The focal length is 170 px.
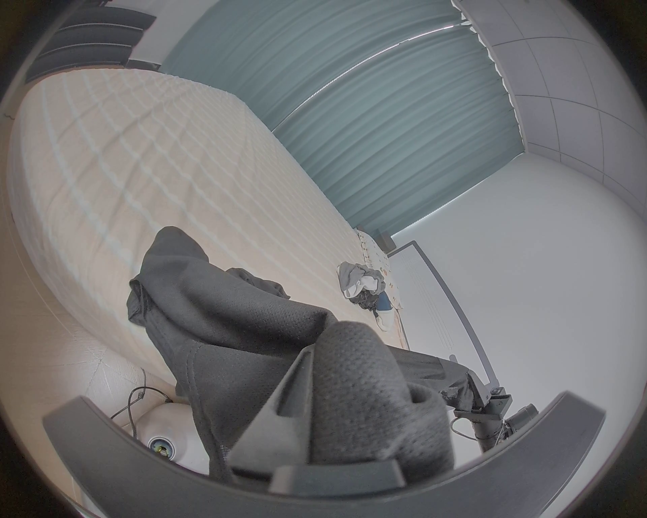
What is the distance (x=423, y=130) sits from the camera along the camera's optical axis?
1313mm

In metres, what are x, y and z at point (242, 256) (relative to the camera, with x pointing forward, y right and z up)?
(0.363, -0.174, 0.004)

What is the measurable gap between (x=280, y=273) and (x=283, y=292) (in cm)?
7.0

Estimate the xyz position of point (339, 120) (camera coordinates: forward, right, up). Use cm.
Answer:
(133.3, 15.5, 125.5)

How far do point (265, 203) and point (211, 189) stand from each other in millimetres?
200

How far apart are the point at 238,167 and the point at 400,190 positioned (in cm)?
169.7

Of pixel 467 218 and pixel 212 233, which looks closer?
pixel 212 233

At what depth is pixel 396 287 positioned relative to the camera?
1311 millimetres

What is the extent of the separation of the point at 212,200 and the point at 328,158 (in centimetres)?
149.7

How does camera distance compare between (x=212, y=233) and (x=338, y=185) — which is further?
(x=338, y=185)

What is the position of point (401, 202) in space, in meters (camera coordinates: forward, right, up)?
(1.799, 0.888, 0.626)

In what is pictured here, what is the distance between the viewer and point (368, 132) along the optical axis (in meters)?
1.387

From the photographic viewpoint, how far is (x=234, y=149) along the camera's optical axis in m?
0.554

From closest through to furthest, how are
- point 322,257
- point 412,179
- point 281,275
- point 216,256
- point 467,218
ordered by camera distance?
point 216,256
point 281,275
point 322,257
point 467,218
point 412,179

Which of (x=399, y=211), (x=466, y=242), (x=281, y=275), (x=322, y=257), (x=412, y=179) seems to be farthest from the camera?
(x=399, y=211)

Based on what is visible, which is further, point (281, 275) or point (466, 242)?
point (466, 242)

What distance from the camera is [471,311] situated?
90.4cm

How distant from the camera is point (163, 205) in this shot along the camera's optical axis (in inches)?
9.63

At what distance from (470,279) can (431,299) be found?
33.8 cm

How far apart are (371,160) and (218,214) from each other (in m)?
1.636

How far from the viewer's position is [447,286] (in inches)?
45.11

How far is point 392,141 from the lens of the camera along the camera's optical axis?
1415 millimetres

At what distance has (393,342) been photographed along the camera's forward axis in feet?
2.995
